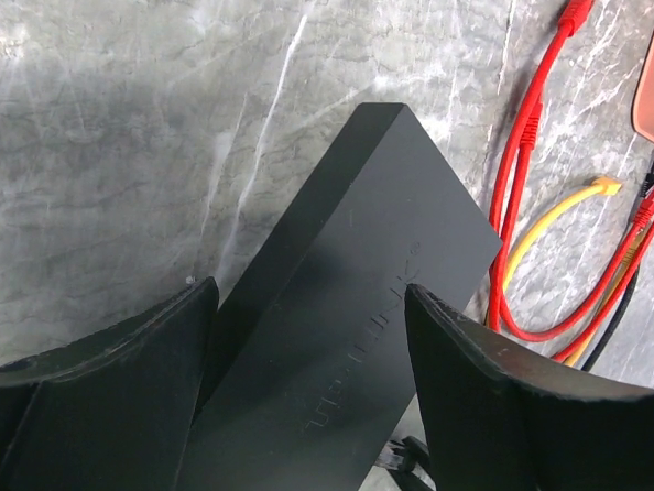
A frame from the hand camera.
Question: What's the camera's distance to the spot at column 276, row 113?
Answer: About 15.1 centimeters.

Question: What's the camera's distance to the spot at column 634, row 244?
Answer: About 36.9 centimeters.

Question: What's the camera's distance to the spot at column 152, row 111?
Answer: About 12.7 centimeters.

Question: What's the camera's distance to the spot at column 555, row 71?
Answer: About 24.7 centimeters.

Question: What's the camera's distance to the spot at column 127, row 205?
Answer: About 13.0 centimeters.

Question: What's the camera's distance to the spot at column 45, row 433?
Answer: About 6.2 centimeters.

